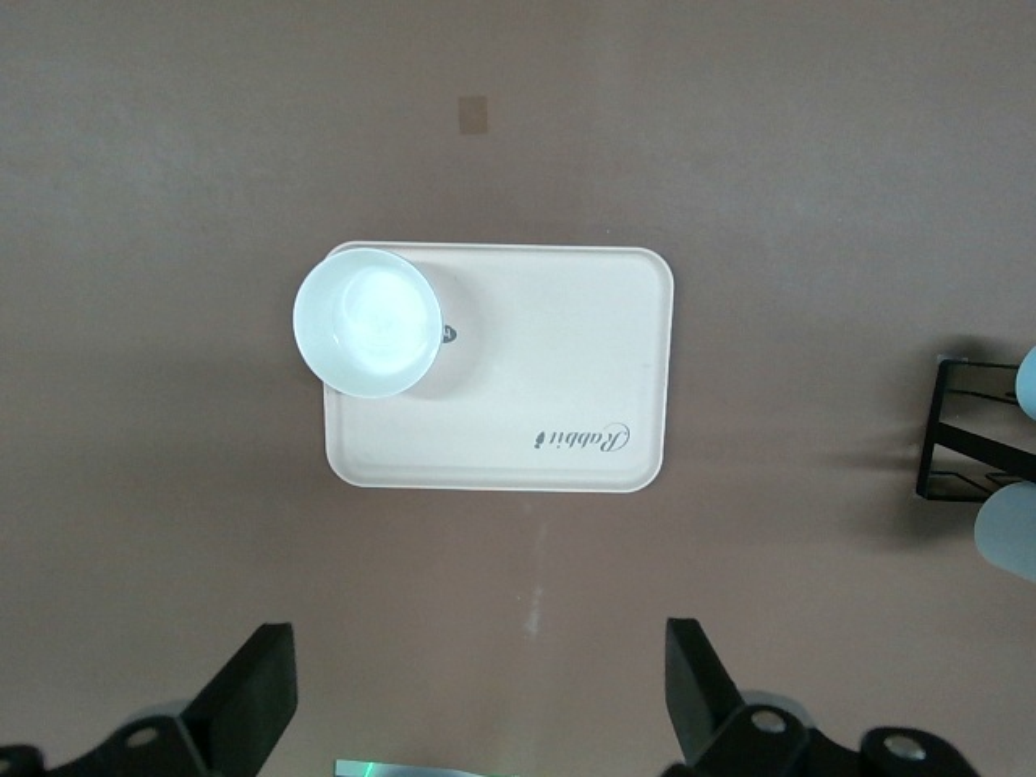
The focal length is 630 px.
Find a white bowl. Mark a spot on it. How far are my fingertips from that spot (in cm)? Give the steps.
Where the fingertips would meet: pixel (483, 632), depth ≈ 16.4 cm
White bowl: pixel (368, 316), depth ≈ 53.9 cm
Ahead = object depth - fingertip depth = 53.9 - 16.4 = 37.5 cm
Right of the fingertips ≈ -12.3 cm
Down from the fingertips ≈ -13.0 cm
Total distance = √(ahead² + right² + down²) = √(37.5² + (-12.3)² + (-13.0)²) = 41.6 cm
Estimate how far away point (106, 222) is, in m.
0.541
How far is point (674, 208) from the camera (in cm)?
53.7
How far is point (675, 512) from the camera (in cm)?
59.1
